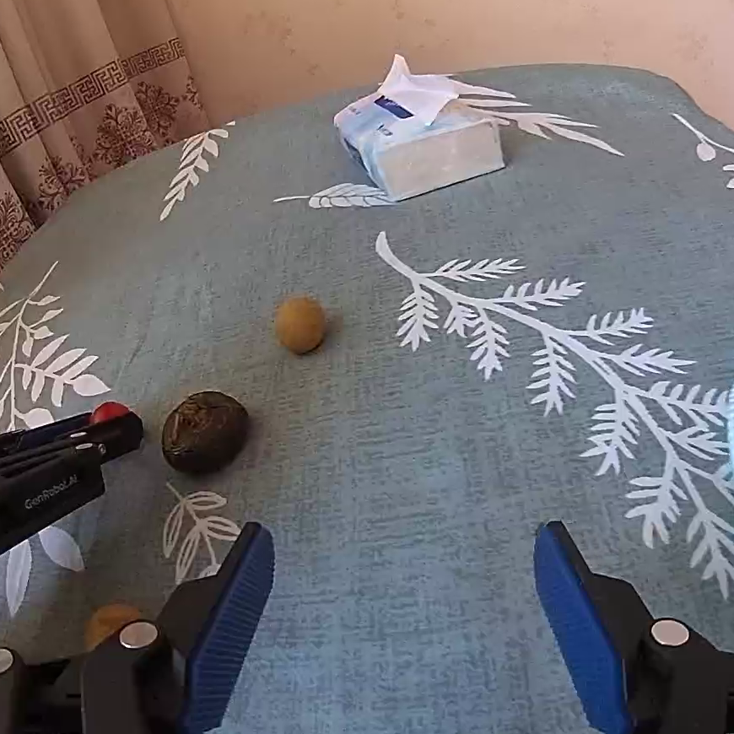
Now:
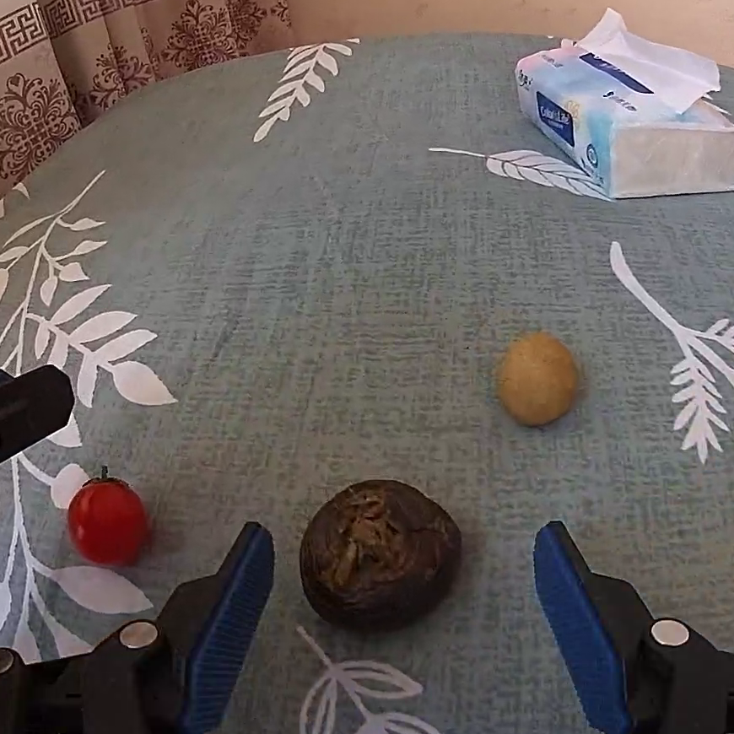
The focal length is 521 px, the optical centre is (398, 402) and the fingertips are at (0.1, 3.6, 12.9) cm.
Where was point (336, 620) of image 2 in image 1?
[176, 465]
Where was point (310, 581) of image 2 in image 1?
[162, 445]
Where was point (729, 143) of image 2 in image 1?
[481, 132]
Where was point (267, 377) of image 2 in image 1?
[159, 364]
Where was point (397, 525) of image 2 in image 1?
[203, 406]
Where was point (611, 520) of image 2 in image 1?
[343, 394]
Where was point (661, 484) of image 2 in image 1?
[381, 368]
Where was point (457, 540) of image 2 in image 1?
[242, 415]
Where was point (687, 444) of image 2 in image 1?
[404, 342]
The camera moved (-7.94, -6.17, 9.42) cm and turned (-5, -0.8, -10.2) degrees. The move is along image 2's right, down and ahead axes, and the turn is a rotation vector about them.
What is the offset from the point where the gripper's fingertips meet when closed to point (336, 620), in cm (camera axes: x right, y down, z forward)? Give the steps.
Match in image 1: (176, 465)
Lens distortion: large, but it mostly cancels out here
Without the rotation = (176, 465) rotated by (5, 0.8, 10.2) degrees = (182, 380)
Shift in y = 380 − 620 = -240 px
Pixels from centre = 380 − 402 = -22 px
Depth = (focal length × move down − pixels from centre × move ahead) ÷ shift = (521 × (-6.17) − (-22) × 9.42) ÷ (-240) = (-3214.57 − (-207.24)) ÷ (-240) = -3007.33 ÷ (-240) = 12.5 cm
Right of the camera ≈ -1.6 cm
Down from the camera ≈ 5.6 cm
Offset = (right, down, depth) − fingertips = (-1.6, 5.6, 12.5) − (0.1, 3.6, 12.9) = (-1.7, 2.0, -0.4) cm
Is that point where the fingertips would close? maybe
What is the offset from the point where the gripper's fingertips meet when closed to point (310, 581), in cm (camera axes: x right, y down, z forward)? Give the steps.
Match in image 1: (162, 445)
Lens distortion: large, but it mostly cancels out here
Without the rotation = (162, 445) rotated by (5, 0.8, 10.2) degrees = (171, 358)
Shift in y = 358 − 581 = -223 px
Pixels from centre = 358 − 402 = -44 px
Depth = (focal length × move down − pixels from centre × move ahead) ÷ shift = (521 × (-6.17) − (-44) × 9.42) ÷ (-223) = (-3214.57 − (-414.48)) ÷ (-223) = -2800.09 ÷ (-223) = 12.6 cm
Right of the camera ≈ -2.3 cm
Down from the camera ≈ 4.6 cm
Offset = (right, down, depth) − fingertips = (-2.3, 4.6, 12.6) − (0.1, 3.6, 12.9) = (-2.4, 1.0, -0.3) cm
Is that point where the fingertips would close? maybe
